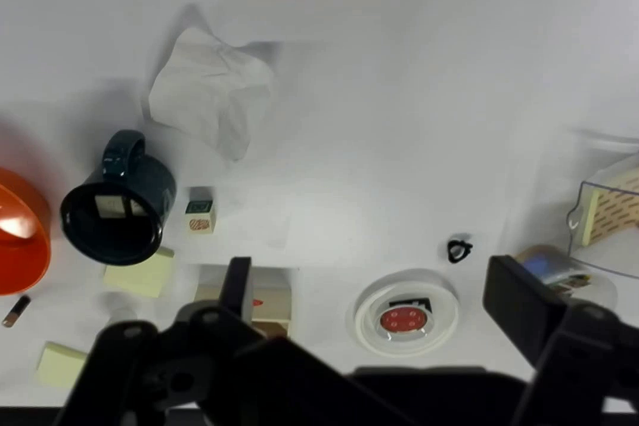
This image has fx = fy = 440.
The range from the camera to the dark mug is 49.9 centimetres.
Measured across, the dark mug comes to 12.9 centimetres.
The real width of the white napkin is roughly 11.4 centimetres.
